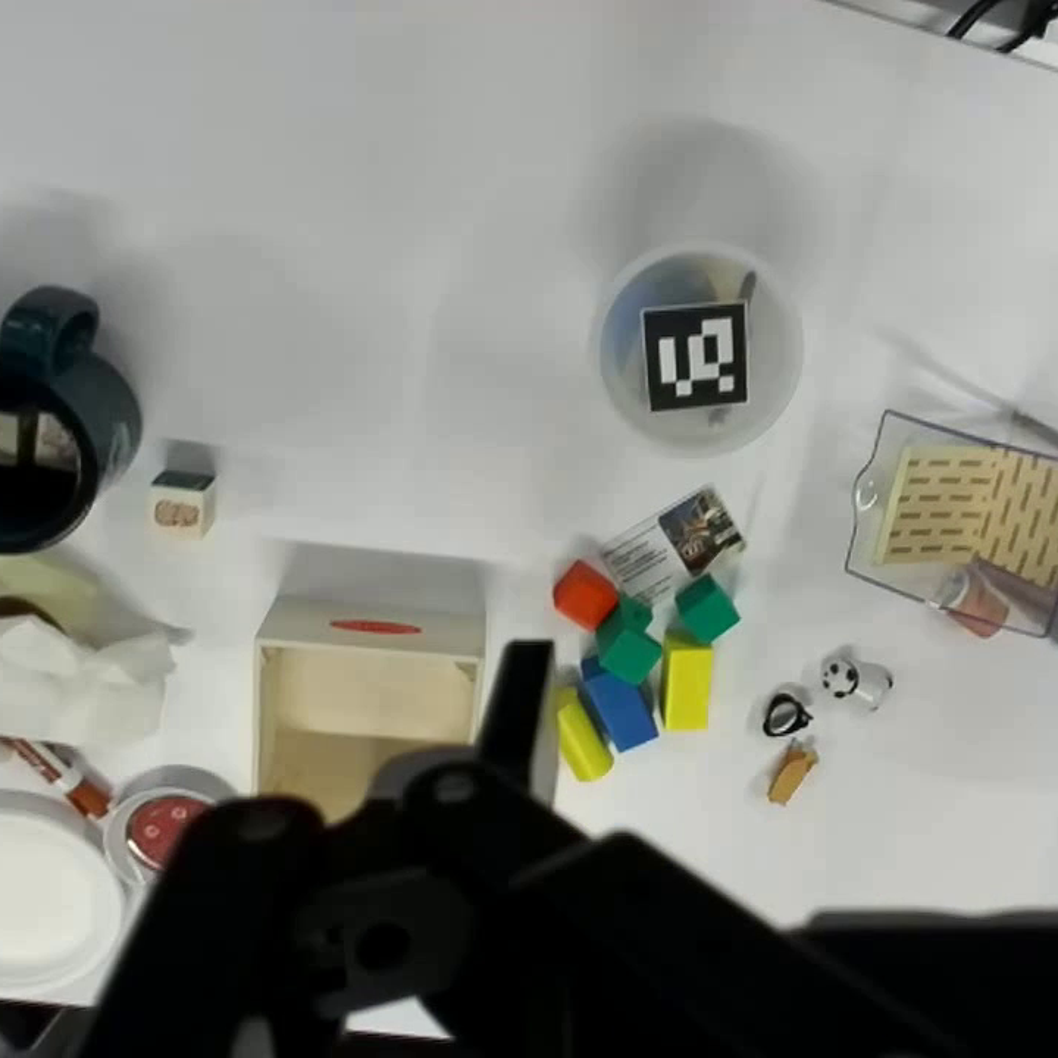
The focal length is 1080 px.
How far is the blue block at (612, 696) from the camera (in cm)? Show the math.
True size ~ 6.7 cm
Edges: (592, 656), (637, 746)
Size in pixels = sqrt((637 - 592)**2 + (746 - 656)**2) = 101 px
Depth = focal length * true size / size in pixels = 1080 * 6.7 / 101 = 71.6 cm
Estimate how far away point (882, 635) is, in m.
0.74
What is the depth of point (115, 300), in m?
0.60
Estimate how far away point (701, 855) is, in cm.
78.9
